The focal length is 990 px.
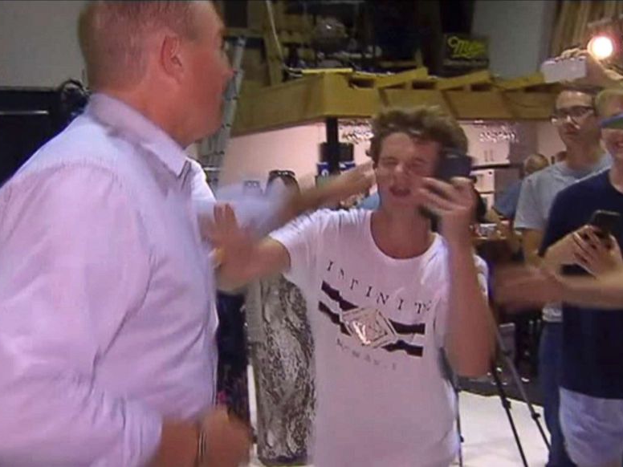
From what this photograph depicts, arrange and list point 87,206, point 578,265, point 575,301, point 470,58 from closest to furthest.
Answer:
point 87,206, point 575,301, point 578,265, point 470,58

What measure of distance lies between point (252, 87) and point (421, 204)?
25.4ft

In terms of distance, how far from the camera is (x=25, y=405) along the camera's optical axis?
1.12 m

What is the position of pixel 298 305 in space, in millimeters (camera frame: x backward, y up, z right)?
(-4465, -324, -60)

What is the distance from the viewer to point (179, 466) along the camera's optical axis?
128 centimetres

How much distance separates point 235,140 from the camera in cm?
974

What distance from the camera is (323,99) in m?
7.87

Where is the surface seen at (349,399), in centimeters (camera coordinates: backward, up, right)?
(-210, -35, 8)

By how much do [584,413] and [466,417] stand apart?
8.44ft

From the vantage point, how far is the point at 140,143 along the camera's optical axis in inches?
53.9

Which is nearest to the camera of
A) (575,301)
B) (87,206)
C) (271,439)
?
(87,206)

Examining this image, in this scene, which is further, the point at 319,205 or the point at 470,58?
the point at 470,58

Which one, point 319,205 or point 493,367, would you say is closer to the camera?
point 319,205

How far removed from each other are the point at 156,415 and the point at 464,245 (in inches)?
34.0

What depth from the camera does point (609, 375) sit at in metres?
2.80

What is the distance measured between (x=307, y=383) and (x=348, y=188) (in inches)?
90.7

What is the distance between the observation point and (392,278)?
213cm

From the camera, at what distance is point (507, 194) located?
6482 millimetres

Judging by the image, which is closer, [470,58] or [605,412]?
[605,412]

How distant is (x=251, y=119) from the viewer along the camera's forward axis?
31.3 feet

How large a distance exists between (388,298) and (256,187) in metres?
0.75

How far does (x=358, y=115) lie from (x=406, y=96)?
1.96ft

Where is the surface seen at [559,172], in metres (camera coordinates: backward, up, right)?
(-3.51, 0.22, 0.88)
